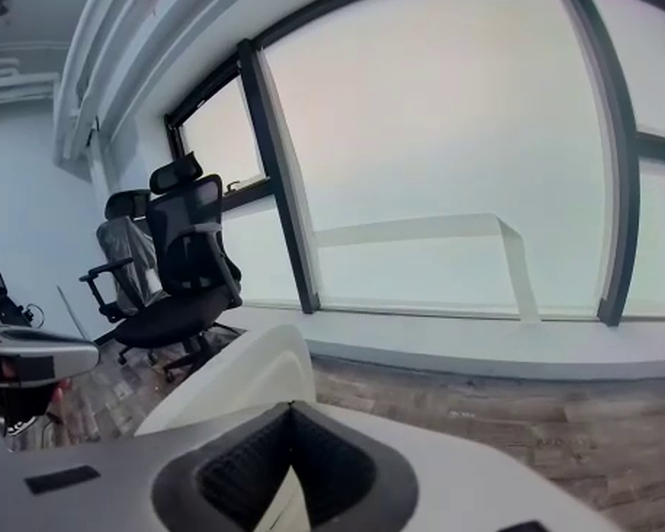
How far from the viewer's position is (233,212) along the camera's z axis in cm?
145.3

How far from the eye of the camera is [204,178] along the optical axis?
1.02 meters

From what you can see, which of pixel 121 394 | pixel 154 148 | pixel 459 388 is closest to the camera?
pixel 459 388

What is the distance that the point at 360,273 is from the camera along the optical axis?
126.6cm

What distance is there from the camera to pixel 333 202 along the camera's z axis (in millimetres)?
1200

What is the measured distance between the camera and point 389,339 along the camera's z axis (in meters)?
0.99

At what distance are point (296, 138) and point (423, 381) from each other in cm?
134.3

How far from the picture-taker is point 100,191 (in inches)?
51.32

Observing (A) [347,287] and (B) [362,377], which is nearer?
(B) [362,377]

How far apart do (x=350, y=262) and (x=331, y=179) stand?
46.7 centimetres

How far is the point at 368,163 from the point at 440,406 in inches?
42.87

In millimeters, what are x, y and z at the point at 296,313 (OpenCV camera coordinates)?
(-233, 313, 1415)

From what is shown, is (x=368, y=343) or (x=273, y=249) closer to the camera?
(x=368, y=343)

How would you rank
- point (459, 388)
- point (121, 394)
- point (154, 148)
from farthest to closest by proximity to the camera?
point (154, 148)
point (121, 394)
point (459, 388)

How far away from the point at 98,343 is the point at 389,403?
2.74 metres

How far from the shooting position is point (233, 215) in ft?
4.83

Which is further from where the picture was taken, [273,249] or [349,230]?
[273,249]

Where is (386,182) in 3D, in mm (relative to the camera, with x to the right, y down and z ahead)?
(271, -407, 1064)

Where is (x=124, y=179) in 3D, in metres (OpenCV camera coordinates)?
(-1.872, -0.888, 1.430)

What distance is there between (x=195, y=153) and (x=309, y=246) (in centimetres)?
120.5

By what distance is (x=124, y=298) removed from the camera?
96.6 cm

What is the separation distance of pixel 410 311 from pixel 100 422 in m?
1.83

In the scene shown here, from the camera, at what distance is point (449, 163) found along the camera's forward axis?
0.93 meters
